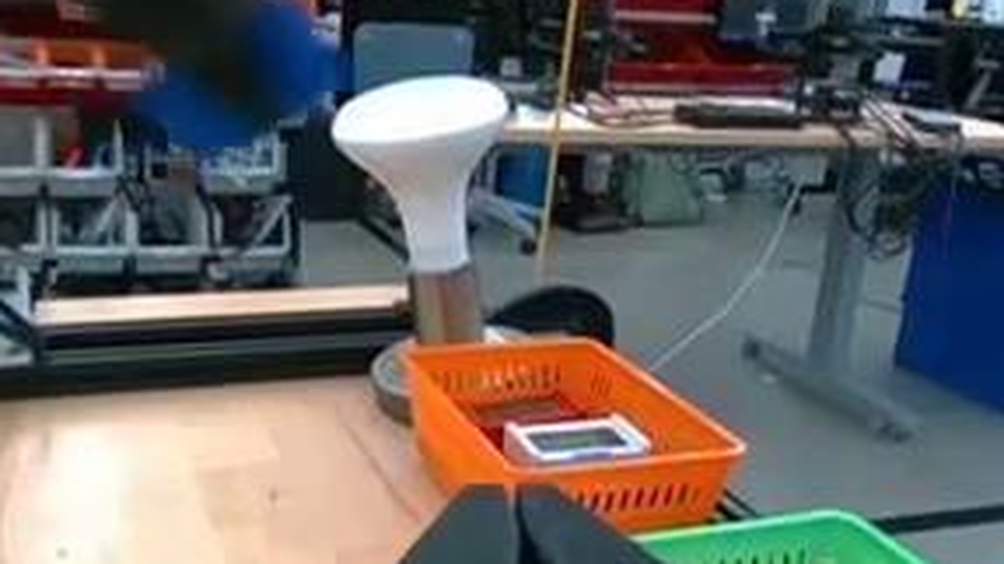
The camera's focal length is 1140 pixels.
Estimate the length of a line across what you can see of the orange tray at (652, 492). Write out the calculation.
Physical size ≈ 15.6 cm
Edges: (411, 393), (735, 463)
Size in pixels = sqrt((735 - 411)^2 + (463 - 393)^2) = 331 px
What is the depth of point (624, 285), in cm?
410.9
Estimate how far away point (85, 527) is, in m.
0.51
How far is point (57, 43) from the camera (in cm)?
218.9
